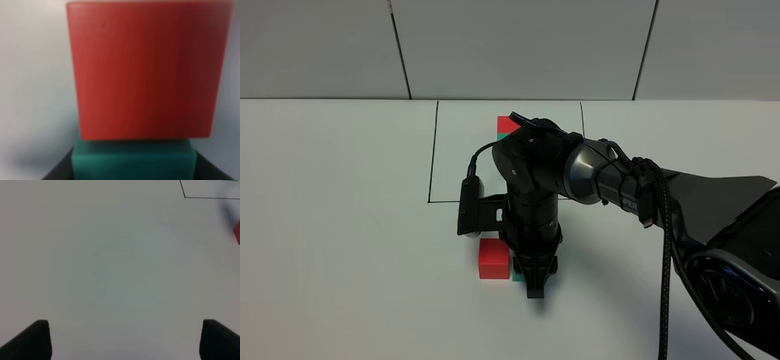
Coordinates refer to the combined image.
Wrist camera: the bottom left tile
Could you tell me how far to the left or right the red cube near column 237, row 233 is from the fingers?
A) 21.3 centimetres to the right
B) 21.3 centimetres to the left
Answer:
A)
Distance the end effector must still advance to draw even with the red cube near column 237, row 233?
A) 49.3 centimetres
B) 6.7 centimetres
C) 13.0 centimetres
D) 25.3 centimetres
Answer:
D)
